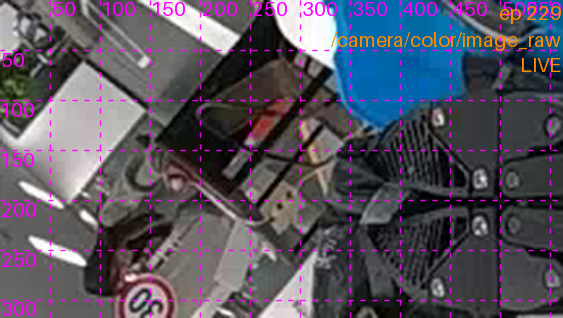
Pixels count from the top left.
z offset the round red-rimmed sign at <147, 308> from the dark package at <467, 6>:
320 cm.
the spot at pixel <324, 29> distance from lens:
77 cm.
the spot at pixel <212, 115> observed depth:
203 cm.
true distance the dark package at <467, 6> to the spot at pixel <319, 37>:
34 cm.
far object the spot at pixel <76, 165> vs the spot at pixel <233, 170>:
The spot at pixel <76, 165>.
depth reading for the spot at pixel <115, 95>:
631 cm.
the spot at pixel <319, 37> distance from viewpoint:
80 cm.
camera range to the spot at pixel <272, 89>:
220 cm.
